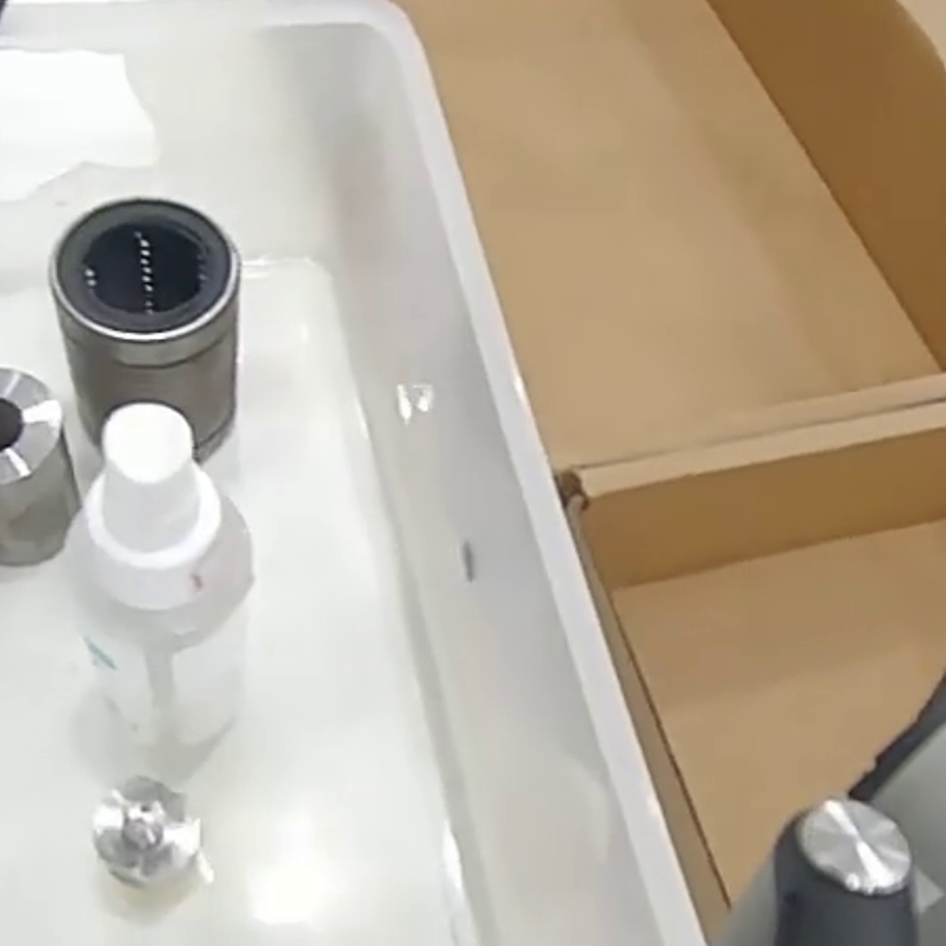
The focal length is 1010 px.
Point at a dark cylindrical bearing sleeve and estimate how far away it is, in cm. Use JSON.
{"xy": [148, 317], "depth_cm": 26.6}
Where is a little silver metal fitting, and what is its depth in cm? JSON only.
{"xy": [148, 829], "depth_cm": 22.7}
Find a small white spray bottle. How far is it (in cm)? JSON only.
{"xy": [159, 595], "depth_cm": 20.7}
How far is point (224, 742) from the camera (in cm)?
29.0
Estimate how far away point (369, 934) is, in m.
0.27
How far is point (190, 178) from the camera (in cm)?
32.8
